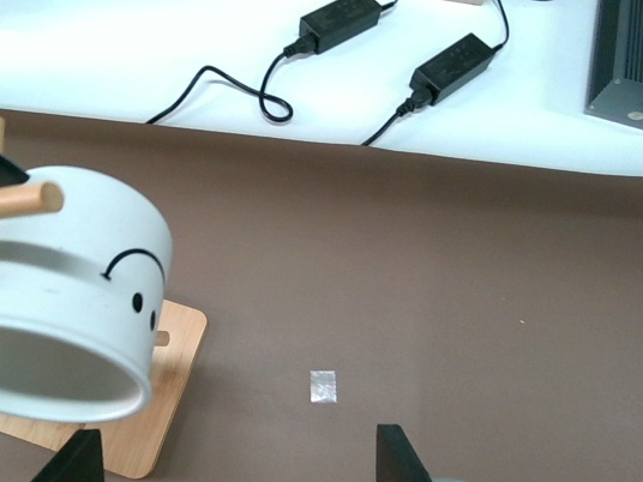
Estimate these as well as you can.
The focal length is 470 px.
left-right and up-down from the tool axis to the cup at [36, 327]: 71 mm to the left; 40 mm up
